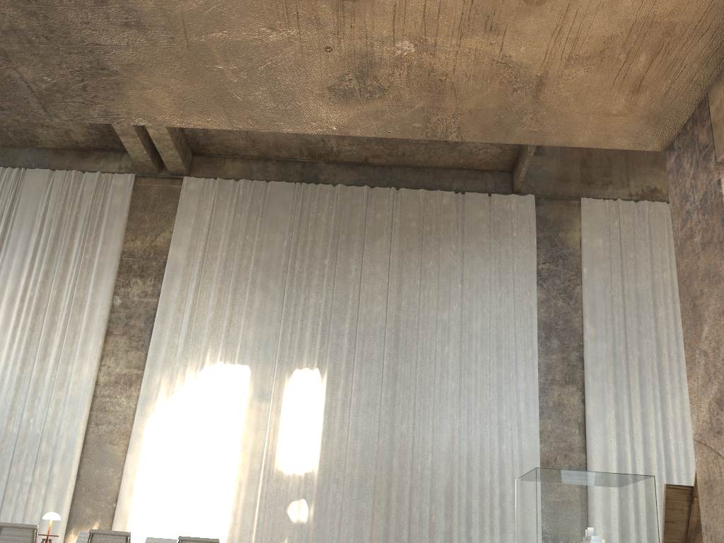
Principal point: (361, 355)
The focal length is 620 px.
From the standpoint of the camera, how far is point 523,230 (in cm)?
1313

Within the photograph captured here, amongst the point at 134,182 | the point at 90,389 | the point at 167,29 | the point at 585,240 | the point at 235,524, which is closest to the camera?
the point at 167,29

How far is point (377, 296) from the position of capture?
12.7m

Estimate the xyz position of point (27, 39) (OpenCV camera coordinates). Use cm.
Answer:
(-211, -199, 391)

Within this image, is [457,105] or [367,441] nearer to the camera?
[457,105]

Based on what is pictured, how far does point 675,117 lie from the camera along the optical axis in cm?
414

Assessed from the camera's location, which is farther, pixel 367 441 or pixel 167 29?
pixel 367 441

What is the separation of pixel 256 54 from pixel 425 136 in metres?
1.32

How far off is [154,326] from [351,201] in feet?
16.1

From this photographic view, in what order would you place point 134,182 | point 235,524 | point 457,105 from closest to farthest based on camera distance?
point 457,105
point 235,524
point 134,182

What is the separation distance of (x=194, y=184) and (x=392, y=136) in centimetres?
1012

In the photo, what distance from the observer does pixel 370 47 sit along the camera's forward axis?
3.77 meters

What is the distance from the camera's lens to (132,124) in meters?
4.62

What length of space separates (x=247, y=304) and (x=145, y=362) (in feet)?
7.72

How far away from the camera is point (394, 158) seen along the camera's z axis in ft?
44.7

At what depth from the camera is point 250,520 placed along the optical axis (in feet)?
37.2

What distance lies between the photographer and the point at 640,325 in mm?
12361

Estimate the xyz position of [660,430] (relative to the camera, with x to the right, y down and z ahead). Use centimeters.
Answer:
(563, 142, 1173)

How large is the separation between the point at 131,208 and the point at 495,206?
7933 mm

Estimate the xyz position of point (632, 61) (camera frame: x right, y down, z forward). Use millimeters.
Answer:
(1622, -1765, 3726)

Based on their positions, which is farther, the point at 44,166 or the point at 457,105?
the point at 44,166

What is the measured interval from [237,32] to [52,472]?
10208 mm

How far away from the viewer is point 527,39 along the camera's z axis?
363cm
